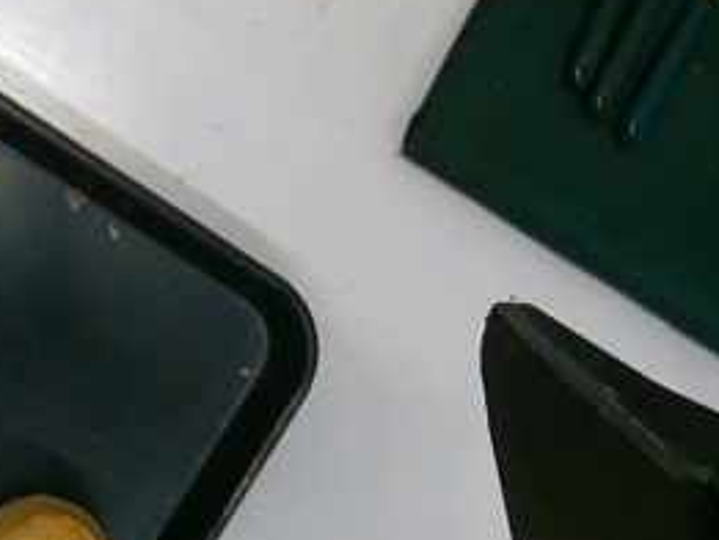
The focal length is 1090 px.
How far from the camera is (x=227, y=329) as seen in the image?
18.36 inches

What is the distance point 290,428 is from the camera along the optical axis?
48.3cm

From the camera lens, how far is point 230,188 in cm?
45.9

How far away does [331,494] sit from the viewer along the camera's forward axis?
49.4 cm

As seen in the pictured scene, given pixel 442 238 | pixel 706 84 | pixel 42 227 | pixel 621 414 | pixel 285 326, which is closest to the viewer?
pixel 621 414

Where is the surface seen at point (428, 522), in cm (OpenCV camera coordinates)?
(3.0, 11.5, 51.3)

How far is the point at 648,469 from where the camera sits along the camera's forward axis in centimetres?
9.4

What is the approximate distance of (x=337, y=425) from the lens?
19.31 inches

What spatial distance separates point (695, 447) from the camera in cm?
9.7

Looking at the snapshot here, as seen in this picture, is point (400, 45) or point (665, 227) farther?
point (665, 227)

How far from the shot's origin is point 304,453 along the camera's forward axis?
1.596 ft

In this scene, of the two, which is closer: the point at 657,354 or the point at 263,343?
the point at 263,343

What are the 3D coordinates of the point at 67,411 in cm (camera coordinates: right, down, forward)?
(-12.2, 5.9, 44.6)

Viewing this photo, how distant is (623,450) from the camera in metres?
0.10

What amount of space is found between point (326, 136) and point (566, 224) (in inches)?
4.78

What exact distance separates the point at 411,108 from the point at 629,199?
0.12 m

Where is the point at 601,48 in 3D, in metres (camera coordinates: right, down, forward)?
(0.110, -0.101, 0.501)

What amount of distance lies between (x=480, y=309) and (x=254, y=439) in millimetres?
122

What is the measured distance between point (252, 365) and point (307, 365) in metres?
0.03

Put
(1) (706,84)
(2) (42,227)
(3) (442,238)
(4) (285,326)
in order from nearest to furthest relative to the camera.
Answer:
(2) (42,227) < (4) (285,326) < (3) (442,238) < (1) (706,84)

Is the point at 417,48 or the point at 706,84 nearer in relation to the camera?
the point at 417,48

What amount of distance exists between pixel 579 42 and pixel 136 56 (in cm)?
20.2

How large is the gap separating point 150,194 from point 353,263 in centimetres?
10.3
